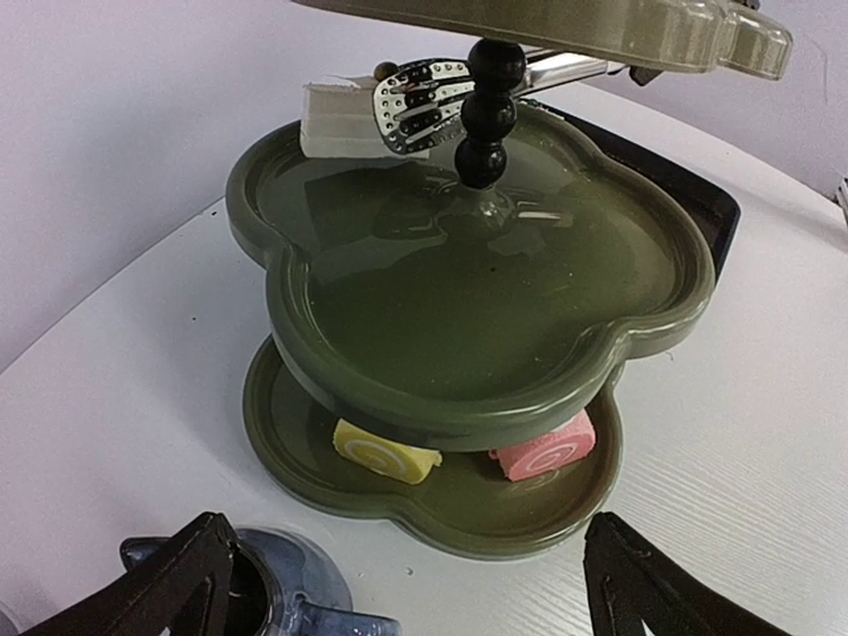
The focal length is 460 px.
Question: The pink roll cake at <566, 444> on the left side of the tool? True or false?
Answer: false

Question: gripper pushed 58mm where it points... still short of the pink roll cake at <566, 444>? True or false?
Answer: true

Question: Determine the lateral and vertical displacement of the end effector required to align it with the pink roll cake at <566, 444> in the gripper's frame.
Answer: right by 86mm, down by 79mm

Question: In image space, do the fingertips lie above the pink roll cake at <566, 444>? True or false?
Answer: false

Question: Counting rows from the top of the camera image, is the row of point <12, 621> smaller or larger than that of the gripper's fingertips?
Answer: larger

